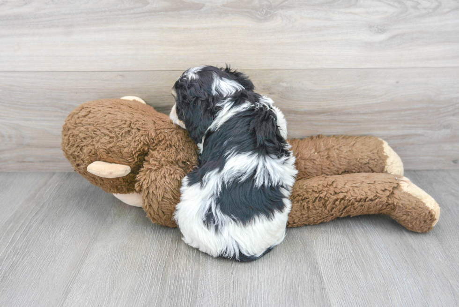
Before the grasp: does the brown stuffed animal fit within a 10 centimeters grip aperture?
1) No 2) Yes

1

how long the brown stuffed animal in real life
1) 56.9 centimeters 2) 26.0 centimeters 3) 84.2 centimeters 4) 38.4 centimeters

1

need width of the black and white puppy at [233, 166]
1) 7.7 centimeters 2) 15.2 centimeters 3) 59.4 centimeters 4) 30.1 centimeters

2

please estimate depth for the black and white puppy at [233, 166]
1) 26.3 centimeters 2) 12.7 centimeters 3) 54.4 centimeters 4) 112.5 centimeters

3

